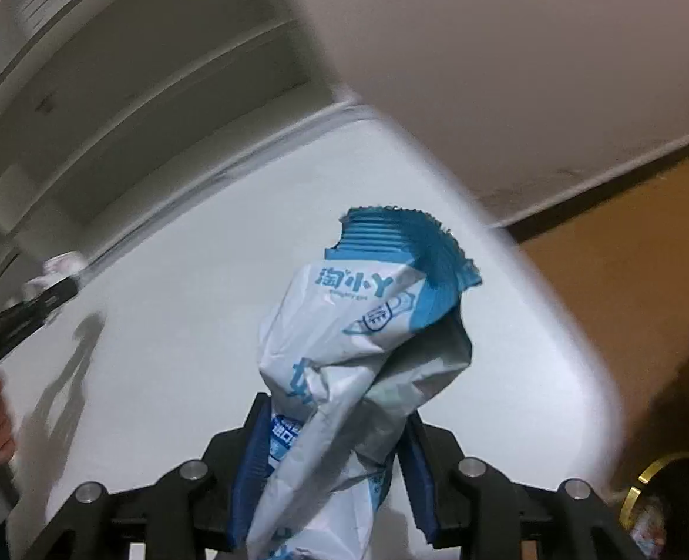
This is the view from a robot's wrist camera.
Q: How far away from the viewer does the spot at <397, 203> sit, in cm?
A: about 25.8 centimeters
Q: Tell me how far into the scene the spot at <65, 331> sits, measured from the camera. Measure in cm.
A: about 33.9 centimeters
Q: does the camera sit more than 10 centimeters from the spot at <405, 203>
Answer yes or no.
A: yes
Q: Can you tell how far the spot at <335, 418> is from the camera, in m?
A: about 0.082 meters
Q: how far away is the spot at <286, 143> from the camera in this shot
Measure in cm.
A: about 37.4 centimeters
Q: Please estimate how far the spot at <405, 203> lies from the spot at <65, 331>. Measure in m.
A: about 0.407 meters
